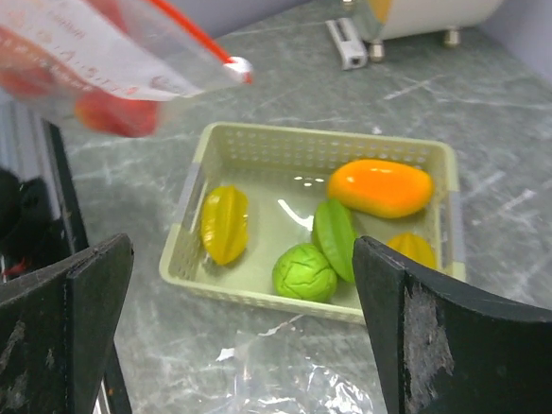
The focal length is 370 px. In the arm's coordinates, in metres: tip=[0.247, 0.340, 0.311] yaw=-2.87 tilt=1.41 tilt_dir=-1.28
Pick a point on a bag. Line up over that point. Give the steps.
Bag: at (96, 52)
Where the gripper would land: (285, 349)
Gap right in the image: about -0.105 m
Gap up in the image: about 0.145 m
Image right, in the arm's axes = (cos(yaw), sin(yaw)) = (cos(-2.87), sin(-2.87)) = (-0.963, -0.268)
Image up, in the arm's axes = (-sin(yaw), cos(yaw)) = (0.268, -0.963)
Move = gap right * image right + gap up * image up = -0.105 * (-0.963, -0.268) + 0.145 * (0.268, -0.963) = (0.140, -0.111) m
New position = tip + move = (0.247, 0.340) + (0.140, -0.111) = (0.387, 0.229) m
Distance to move = sqrt(0.140^2 + (-0.111)^2) = 0.179 m
Lined up to begin with (within 0.02 m)? 0.179 >= 0.02, so no
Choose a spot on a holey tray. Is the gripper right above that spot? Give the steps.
Holey tray: at (282, 166)
Where the gripper would land: (285, 349)
Gap right in the image: about 0.006 m
Gap up in the image: about 0.233 m
Image right, in the arm's axes = (cos(yaw), sin(yaw)) = (cos(-2.87), sin(-2.87)) = (-0.963, -0.268)
Image up, in the arm's axes = (-sin(yaw), cos(yaw)) = (0.268, -0.963)
Move = gap right * image right + gap up * image up = 0.006 * (-0.963, -0.268) + 0.233 * (0.268, -0.963) = (0.057, -0.226) m
New position = tip + move = (0.247, 0.340) + (0.057, -0.226) = (0.304, 0.114) m
Distance to move = sqrt(0.057^2 + (-0.226)^2) = 0.233 m
Lined up (within 0.02 m)? 0.233 >= 0.02, so no
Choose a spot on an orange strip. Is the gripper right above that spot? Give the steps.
Orange strip: at (223, 55)
Where the gripper would land: (285, 349)
Gap right in the image: about -0.021 m
Gap up in the image: about 0.141 m
Image right, in the arm's axes = (cos(yaw), sin(yaw)) = (cos(-2.87), sin(-2.87)) = (-0.963, -0.268)
Image up, in the arm's axes = (-sin(yaw), cos(yaw)) = (0.268, -0.963)
Move = gap right * image right + gap up * image up = -0.021 * (-0.963, -0.268) + 0.141 * (0.268, -0.963) = (0.058, -0.130) m
New position = tip + move = (0.247, 0.340) + (0.058, -0.130) = (0.305, 0.210) m
Distance to move = sqrt(0.058^2 + (-0.130)^2) = 0.142 m
Lined up (within 0.02 m)? 0.142 >= 0.02, so no
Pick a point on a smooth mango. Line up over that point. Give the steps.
Smooth mango: at (385, 189)
Where the gripper would land: (285, 349)
Gap right in the image: about 0.125 m
Gap up in the image: about 0.166 m
Image right, in the arm's axes = (cos(yaw), sin(yaw)) = (cos(-2.87), sin(-2.87)) = (-0.963, -0.268)
Image up, in the arm's axes = (-sin(yaw), cos(yaw)) = (0.268, -0.963)
Move = gap right * image right + gap up * image up = 0.125 * (-0.963, -0.268) + 0.166 * (0.268, -0.963) = (-0.076, -0.193) m
New position = tip + move = (0.247, 0.340) + (-0.076, -0.193) = (0.171, 0.147) m
Distance to move = sqrt((-0.076)^2 + (-0.193)^2) = 0.207 m
Lined up to begin with (within 0.02 m)? 0.207 >= 0.02, so no
